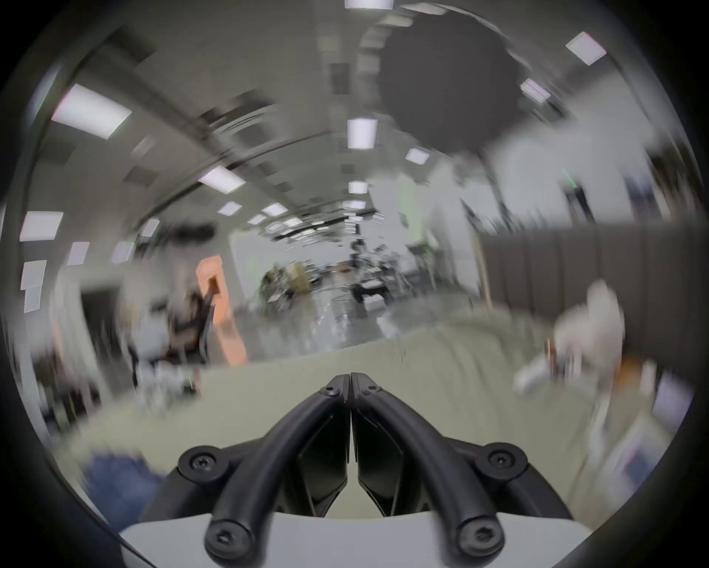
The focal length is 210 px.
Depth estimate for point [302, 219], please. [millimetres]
~6530 mm

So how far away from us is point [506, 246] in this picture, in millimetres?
~724 mm

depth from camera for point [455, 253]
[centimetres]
~302.7 cm

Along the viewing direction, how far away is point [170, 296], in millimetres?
~5111 mm

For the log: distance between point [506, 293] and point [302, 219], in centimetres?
~659.2 cm

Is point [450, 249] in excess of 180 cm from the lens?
Yes

